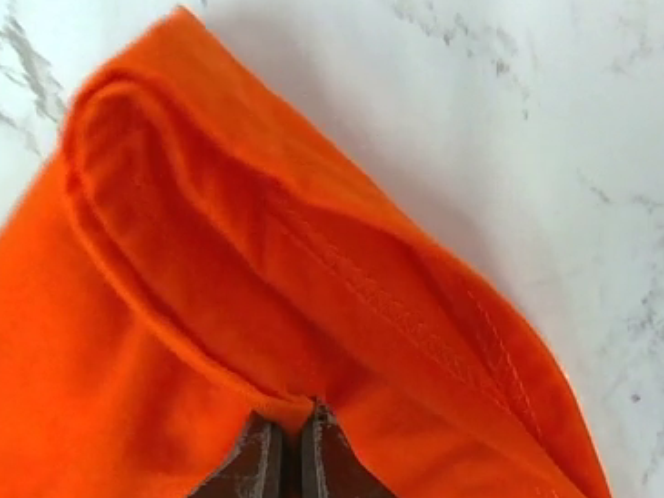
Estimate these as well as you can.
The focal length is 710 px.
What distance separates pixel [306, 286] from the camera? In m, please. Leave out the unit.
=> 0.163
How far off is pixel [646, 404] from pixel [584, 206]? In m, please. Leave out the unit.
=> 0.048
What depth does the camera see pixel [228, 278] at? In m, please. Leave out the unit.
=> 0.162
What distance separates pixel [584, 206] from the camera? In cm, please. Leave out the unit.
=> 16.8
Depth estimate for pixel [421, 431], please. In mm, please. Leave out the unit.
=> 170
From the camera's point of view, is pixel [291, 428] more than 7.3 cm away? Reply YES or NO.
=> YES.
